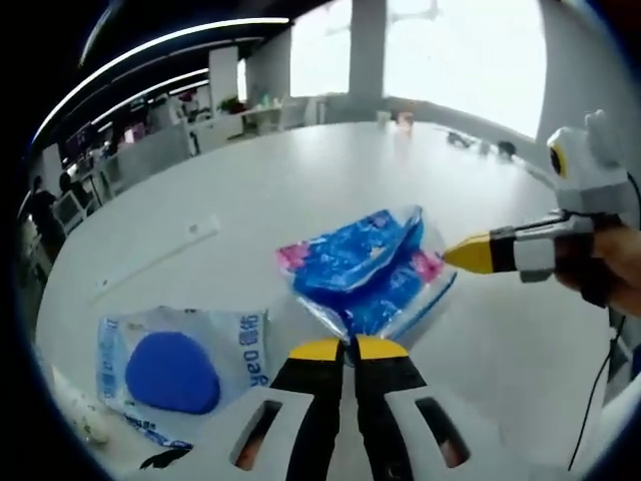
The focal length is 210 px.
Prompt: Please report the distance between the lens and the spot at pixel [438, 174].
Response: It's about 437 mm away.

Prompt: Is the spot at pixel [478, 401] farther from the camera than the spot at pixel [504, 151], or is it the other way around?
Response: The farther one is the spot at pixel [504, 151].

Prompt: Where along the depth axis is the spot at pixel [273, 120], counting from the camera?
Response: That's 2404 mm.

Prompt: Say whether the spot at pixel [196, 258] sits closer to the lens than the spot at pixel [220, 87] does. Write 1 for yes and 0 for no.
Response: 1

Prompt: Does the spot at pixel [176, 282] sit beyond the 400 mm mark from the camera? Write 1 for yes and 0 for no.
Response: 0

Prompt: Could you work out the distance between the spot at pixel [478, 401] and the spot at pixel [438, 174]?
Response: The distance is about 453 mm.

